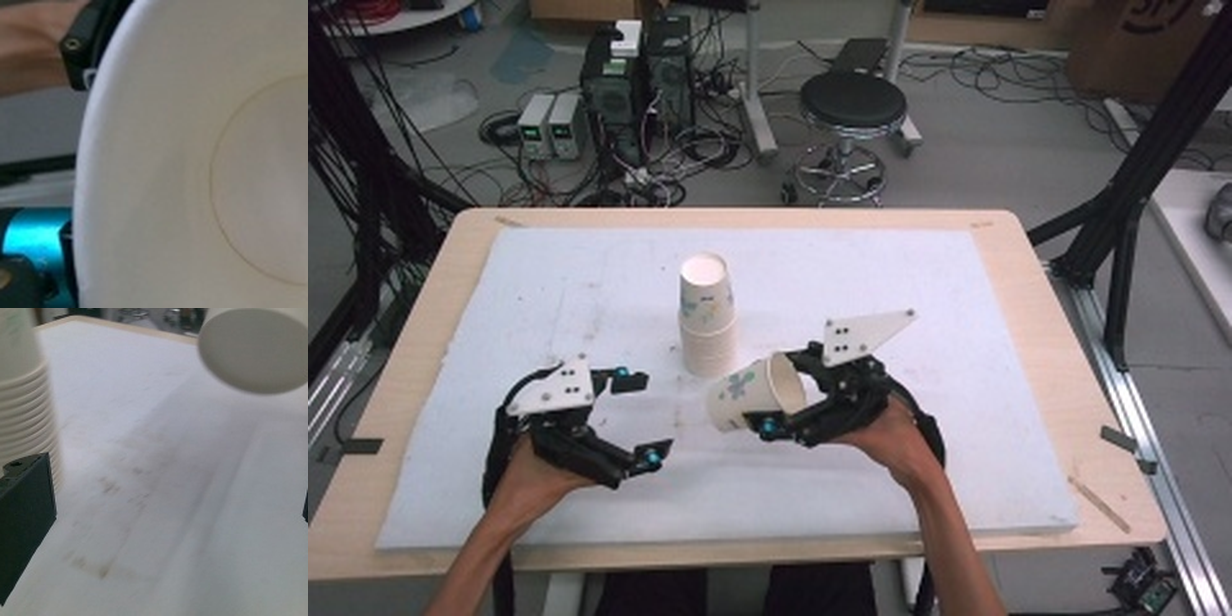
Prompt: I'd like the distance from the camera to the point at <43, 163>. Use m. Leave out the unit.
Response: 1.90

Prompt: What's the depth to the point at <279, 200>, in m? Leave out the unit.
Response: 0.10

Prompt: Say whether the point at <65, 279> is located less than 0.037 m from the camera that shot this.
Response: No

Prompt: Which lies at the greater depth: the point at <13, 235> or the point at <40, 168>?
Response: point at <40, 168>

Prompt: Would you say the point at <43, 139> sits under 4 m away from the camera?
Response: Yes

Prompt: What is the depth value of the point at <23, 151>, in m? Leave out the unit.
Response: 2.06

Prompt: Length of the straight line joining the point at <279, 200> and the point at <23, 151>, in m? Leave out the unit.
Response: 2.01

